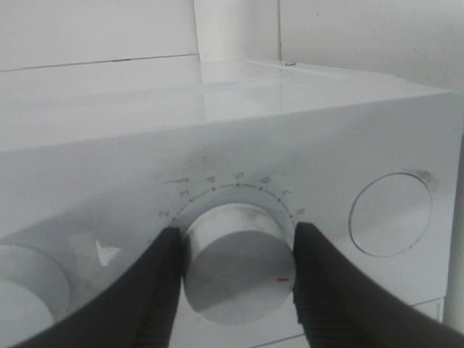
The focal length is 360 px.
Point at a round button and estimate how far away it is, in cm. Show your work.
Location: (392, 214)
Edge pixels: (354, 244), (426, 186)
Apparent span = sqrt((426 - 354)^2 + (244 - 186)^2) = 92 px
Real span ≈ 3.5 cm
Distance from the camera = focal length * real span / apparent span = 360 * 3.5 / 92 = 13.7 cm
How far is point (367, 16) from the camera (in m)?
0.212
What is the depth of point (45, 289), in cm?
10.6
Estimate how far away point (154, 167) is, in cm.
11.4
